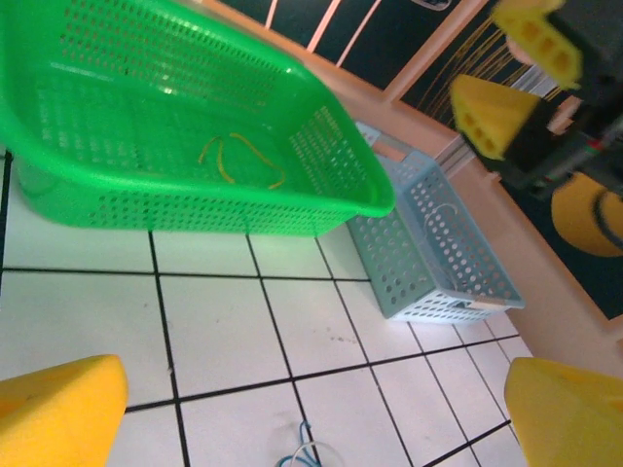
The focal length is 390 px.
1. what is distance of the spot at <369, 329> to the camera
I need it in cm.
42.0 centimetres
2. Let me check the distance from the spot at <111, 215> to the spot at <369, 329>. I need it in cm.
27.9 centimetres
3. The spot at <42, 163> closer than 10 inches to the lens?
Yes
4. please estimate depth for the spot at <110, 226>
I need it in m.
0.293 metres
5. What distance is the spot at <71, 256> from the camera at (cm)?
27.4 centimetres
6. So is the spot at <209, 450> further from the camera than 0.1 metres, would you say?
Yes
